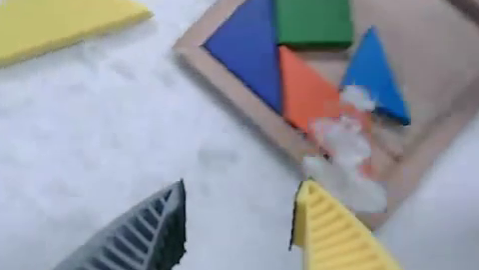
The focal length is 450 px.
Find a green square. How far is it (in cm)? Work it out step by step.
Position in the image: (311, 8)
Edge pixels: (275, 11), (349, 8)
Apparent size = √((349 - 275)² + (11 - 8)²) = 74 px
True size ≈ 3.1 cm
Depth = focal length × true size / apparent size = 450 × 3.1 / 74 = 18.9 cm
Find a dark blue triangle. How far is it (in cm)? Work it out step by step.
Position in the image: (250, 47)
Edge pixels: (206, 50), (276, 44)
Apparent size = √((276 - 206)² + (50 - 44)²) = 70 px
True size ≈ 3.0 cm
Depth = focal length × true size / apparent size = 450 × 3.0 / 70 = 19.3 cm
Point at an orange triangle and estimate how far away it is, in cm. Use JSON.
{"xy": [306, 96], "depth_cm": 18.5}
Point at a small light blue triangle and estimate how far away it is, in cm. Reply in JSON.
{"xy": [376, 72], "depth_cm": 18.9}
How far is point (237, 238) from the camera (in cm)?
18.8
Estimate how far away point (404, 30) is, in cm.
19.2
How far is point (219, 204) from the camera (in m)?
0.189
